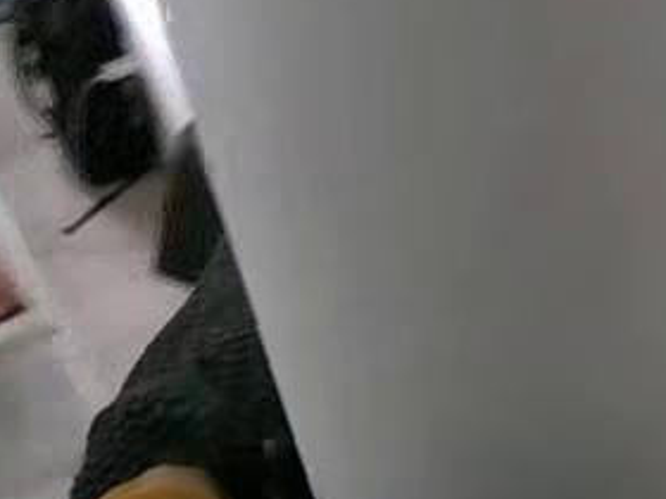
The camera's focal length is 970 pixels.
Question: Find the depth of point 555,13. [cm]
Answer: 4.5 cm

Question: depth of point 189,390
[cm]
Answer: 6.6 cm

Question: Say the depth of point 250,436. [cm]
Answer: 6.6 cm

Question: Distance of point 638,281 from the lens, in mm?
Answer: 52 mm

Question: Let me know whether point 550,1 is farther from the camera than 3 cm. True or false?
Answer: true

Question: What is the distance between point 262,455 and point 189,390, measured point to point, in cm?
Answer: 0.6 cm

